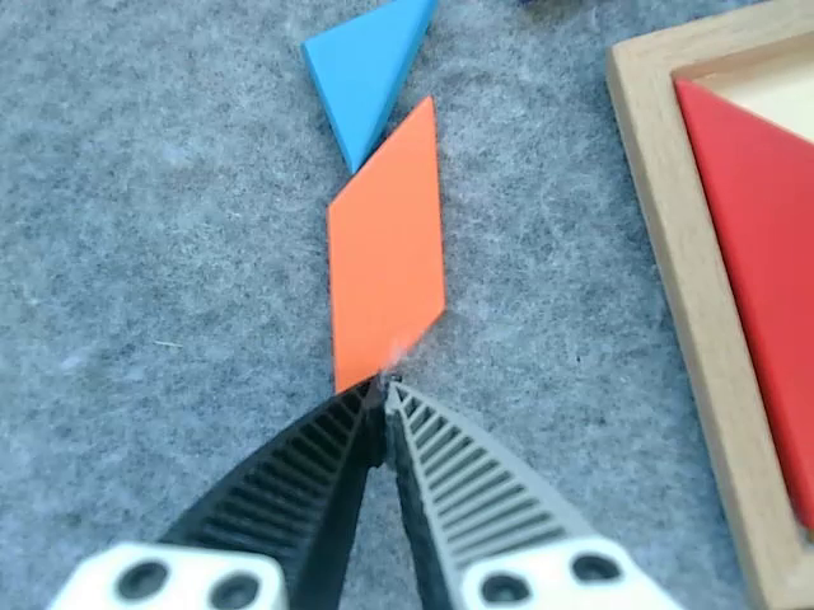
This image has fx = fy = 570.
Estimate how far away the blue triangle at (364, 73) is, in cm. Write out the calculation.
Real size ≈ 2.5 cm
Endpoints: (300, 46), (400, 89)
Apparent size = √((400 − 300)² + (89 − 46)²) = 109 px
Distance from the camera = focal length × real size / apparent size = 570 × 2.5 / 109 = 13.1 cm
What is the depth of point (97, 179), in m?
0.142
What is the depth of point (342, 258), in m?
0.125
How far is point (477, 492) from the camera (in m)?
0.085
